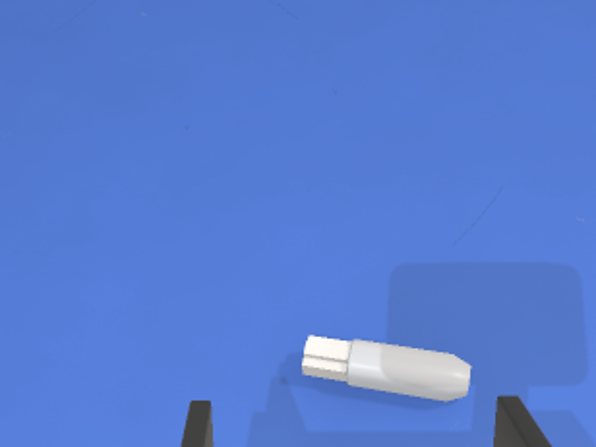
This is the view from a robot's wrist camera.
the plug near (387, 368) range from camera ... 24.1cm
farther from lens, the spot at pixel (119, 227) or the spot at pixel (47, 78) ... the spot at pixel (47, 78)
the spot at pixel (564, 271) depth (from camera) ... 27.6cm
